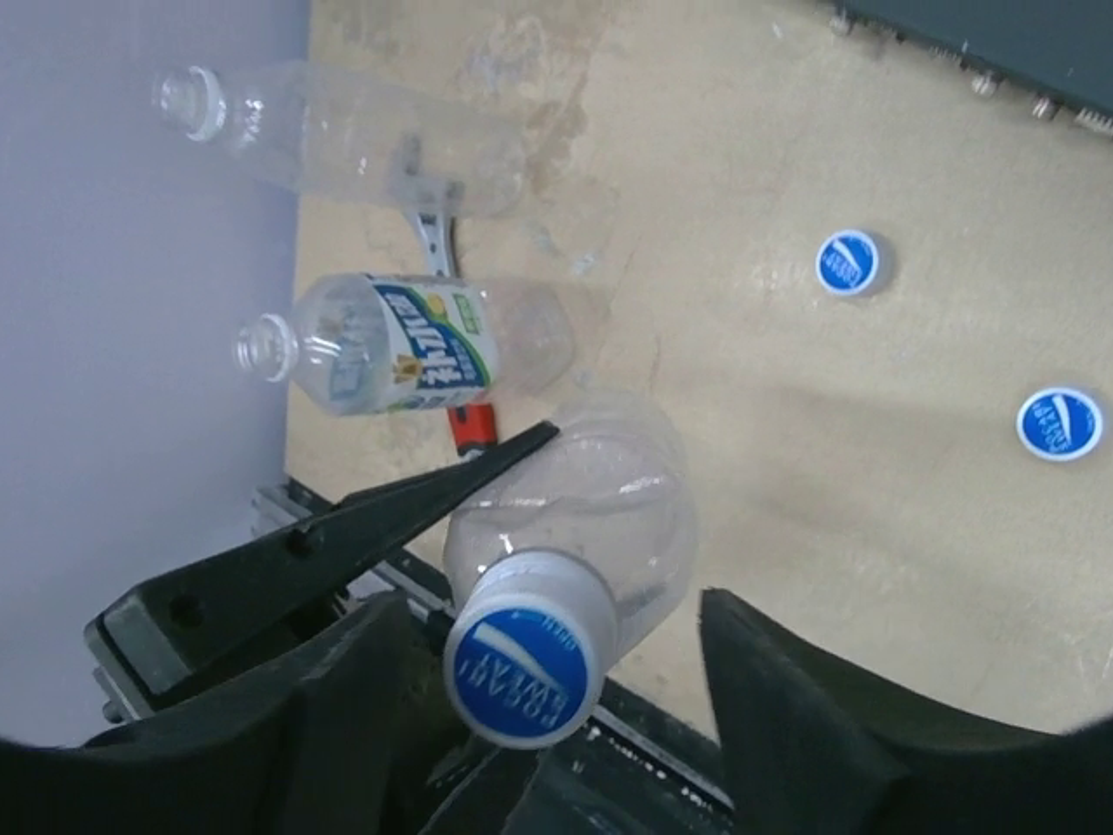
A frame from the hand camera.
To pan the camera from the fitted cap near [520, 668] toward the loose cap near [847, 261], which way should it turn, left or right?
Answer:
right
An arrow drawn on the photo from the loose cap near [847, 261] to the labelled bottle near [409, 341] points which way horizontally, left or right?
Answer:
left
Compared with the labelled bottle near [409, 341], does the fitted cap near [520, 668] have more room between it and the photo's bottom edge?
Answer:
no
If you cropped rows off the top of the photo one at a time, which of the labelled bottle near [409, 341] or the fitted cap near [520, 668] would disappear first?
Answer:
the labelled bottle
